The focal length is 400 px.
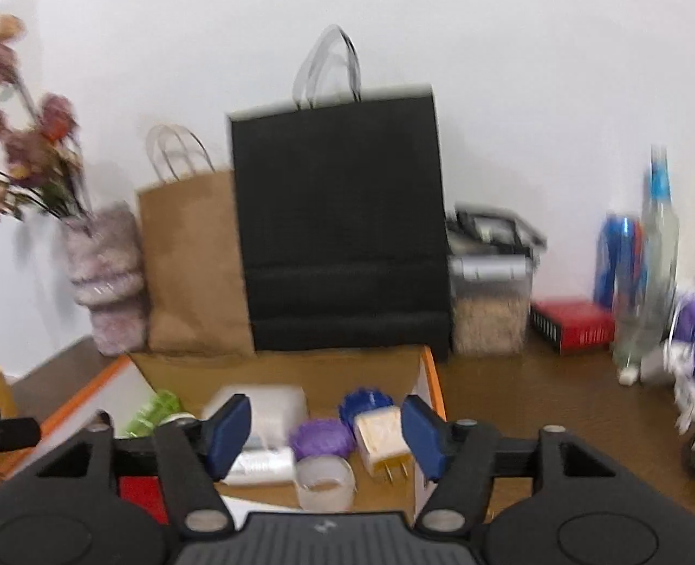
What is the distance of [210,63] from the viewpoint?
1.741 ft

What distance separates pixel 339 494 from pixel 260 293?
0.30 meters

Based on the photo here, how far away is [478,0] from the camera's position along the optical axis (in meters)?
0.44

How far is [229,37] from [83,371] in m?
0.57

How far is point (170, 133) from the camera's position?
0.57 m

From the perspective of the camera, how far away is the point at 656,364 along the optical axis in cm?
34.3

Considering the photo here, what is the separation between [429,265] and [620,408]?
268 millimetres

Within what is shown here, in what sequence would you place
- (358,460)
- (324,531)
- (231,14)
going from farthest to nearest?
1. (231,14)
2. (358,460)
3. (324,531)

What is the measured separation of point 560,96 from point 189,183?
0.54m

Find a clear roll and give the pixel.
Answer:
[325,483]

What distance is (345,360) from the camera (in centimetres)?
37.1

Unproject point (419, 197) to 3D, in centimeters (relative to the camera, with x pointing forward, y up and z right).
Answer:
(43.6, 9.5, 7.9)

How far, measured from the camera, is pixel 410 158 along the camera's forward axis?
1.400ft

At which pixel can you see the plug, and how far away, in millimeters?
[381,437], 296 millimeters

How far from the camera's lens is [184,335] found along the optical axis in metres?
0.58

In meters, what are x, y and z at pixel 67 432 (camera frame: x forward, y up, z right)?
(0.282, -0.133, -0.252)

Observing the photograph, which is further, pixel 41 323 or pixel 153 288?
pixel 41 323

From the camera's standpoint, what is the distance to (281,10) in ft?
1.61

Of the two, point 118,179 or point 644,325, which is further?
point 118,179
